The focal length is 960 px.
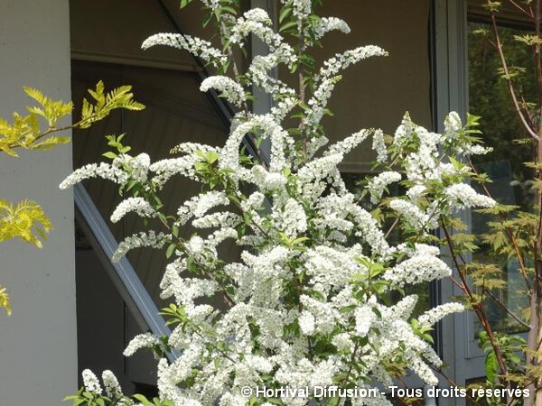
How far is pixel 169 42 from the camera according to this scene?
3.06 meters

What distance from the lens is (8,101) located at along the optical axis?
139 inches

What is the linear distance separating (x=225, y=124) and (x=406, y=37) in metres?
1.48

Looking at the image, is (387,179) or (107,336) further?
(107,336)

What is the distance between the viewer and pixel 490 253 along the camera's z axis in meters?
5.18

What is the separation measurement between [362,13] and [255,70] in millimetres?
2720

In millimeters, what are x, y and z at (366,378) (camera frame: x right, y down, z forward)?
(260, 479, 2605)

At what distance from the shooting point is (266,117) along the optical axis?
289cm

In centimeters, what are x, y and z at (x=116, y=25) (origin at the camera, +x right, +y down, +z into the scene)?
(-84, -96, 518)

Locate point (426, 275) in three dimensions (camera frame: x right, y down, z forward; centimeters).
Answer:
(42, 20, 260)

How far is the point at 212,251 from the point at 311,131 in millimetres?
538

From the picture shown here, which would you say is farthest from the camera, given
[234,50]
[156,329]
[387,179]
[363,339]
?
[234,50]

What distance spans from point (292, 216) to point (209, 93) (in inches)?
103

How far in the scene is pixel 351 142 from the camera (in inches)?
119

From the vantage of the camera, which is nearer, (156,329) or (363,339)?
(363,339)

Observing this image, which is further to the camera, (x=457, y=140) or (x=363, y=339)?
(x=457, y=140)

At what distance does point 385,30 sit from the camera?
5797 millimetres

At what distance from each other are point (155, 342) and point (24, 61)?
131 cm

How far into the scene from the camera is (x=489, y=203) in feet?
8.72

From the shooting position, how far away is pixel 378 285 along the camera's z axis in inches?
95.2

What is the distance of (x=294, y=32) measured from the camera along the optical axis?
3.21m

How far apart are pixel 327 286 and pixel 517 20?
4.54 meters

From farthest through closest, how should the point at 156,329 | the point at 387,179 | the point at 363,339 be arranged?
the point at 156,329
the point at 387,179
the point at 363,339
